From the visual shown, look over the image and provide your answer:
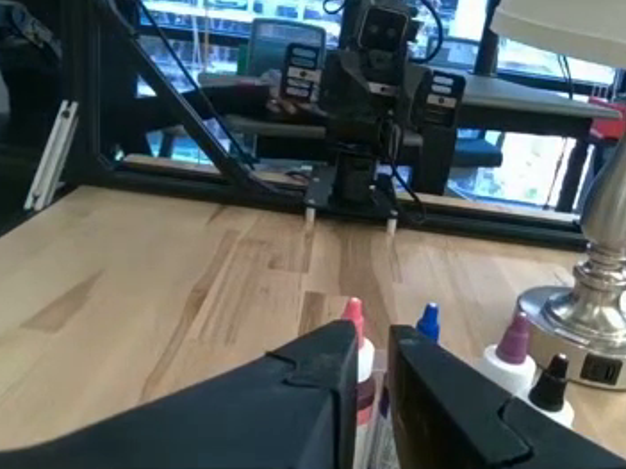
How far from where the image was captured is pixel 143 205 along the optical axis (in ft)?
2.385

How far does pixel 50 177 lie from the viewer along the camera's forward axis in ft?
2.270

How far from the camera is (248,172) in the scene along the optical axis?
0.770 meters

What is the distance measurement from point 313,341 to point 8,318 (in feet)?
1.416

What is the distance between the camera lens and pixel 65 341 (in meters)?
0.434

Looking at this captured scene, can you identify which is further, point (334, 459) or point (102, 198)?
point (102, 198)

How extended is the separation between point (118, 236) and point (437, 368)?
591 mm

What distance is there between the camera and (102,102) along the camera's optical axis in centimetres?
75.4

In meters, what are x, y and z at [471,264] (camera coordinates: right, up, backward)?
(0.186, -0.036, -0.675)

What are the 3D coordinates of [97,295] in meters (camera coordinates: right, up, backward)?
(-0.187, -0.053, -0.503)

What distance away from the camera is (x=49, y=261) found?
553 mm

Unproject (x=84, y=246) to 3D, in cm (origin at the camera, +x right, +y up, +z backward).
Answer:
(-23.3, -1.3, -59.3)

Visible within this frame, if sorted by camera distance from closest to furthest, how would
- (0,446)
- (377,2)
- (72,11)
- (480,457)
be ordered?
(480,457)
(0,446)
(377,2)
(72,11)

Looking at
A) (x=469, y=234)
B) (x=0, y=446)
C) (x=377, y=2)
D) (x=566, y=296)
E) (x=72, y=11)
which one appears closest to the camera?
(x=0, y=446)

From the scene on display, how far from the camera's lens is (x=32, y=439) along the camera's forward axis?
0.337m

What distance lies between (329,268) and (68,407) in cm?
31.1

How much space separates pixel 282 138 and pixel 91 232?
0.367 m

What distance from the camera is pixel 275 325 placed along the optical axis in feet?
1.620

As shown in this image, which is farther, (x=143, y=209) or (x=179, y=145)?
(x=179, y=145)

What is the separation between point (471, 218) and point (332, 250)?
23.8 cm

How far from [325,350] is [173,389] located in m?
0.328

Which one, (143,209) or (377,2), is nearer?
(377,2)

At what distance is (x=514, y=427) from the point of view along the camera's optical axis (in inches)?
2.58
